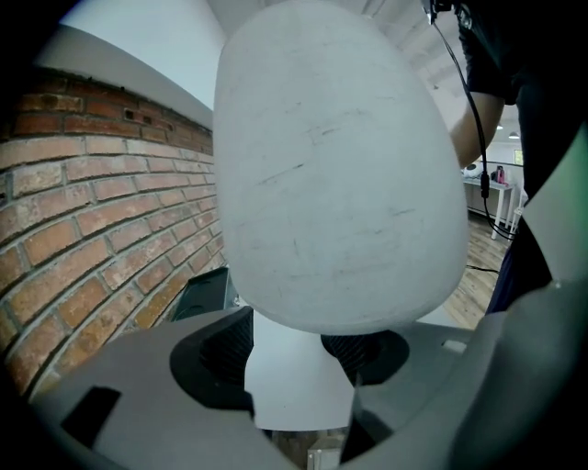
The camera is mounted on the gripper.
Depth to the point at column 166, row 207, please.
About 0.343 meters.
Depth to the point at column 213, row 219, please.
About 0.591 meters.
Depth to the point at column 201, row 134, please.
About 0.566 meters.
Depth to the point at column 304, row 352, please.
About 0.200 meters.
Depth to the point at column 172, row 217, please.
About 0.361 meters.
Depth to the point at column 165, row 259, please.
About 0.310 meters.
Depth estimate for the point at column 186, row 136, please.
About 0.451 meters.
